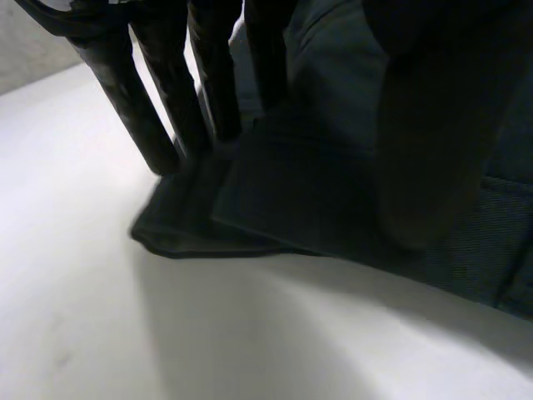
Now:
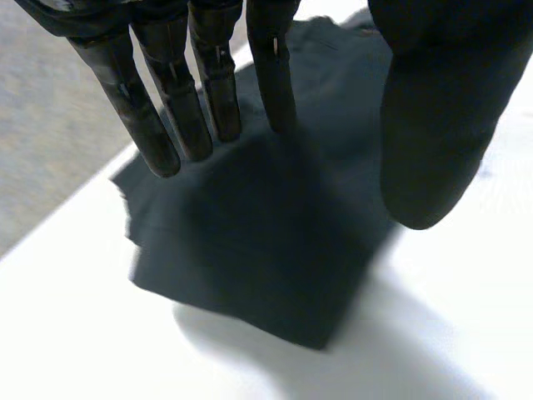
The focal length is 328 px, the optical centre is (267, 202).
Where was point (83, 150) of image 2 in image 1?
[22, 48]
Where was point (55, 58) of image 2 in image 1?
out of view
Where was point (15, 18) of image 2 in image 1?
out of view
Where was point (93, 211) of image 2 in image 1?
[11, 122]
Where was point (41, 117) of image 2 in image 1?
out of view
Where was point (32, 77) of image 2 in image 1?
out of view
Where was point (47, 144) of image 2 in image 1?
out of view
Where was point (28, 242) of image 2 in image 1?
out of view
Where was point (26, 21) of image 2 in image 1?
out of view
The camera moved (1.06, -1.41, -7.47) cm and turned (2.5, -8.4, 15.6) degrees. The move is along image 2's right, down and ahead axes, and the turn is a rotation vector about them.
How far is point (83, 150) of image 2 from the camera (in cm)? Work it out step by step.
Same point in image 1: (22, 48)
Lens distortion: small
Corrected for the turn = (22, 48) rotated by (-2.5, 8.4, -15.6) degrees = (66, 136)
Disparity in x = 66 - 83 = -17 px
Pixels from centre = 66 - 267 = -201 px
Depth = (focal length * move right - pixels from centre * move ahead) / disparity = (328 * 1.06 - (-201) * (-7.47)) / (-17) = (347.68 - 1501.47) / (-17) = -1153.79 / (-17) = 67.9 cm
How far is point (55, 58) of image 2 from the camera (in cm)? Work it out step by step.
Same point in image 1: out of view, so can't triangulate
Depth by eye: about 61.0 cm
